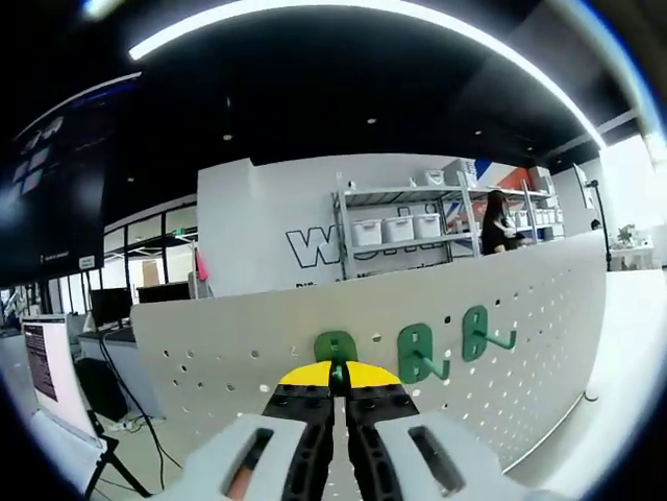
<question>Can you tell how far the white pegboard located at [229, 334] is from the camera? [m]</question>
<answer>0.12 meters</answer>
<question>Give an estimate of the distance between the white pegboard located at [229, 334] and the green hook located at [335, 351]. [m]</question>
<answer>0.07 meters</answer>
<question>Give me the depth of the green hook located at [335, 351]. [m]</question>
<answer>0.12 meters</answer>
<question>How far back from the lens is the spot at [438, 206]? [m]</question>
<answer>2.80 meters</answer>
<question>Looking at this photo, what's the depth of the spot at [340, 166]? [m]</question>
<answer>2.74 meters</answer>
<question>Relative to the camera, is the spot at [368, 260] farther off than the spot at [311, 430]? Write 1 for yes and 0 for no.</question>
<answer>1</answer>
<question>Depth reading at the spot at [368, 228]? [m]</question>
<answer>2.11 meters</answer>
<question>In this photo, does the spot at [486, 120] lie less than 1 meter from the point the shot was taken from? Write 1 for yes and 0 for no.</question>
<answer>0</answer>
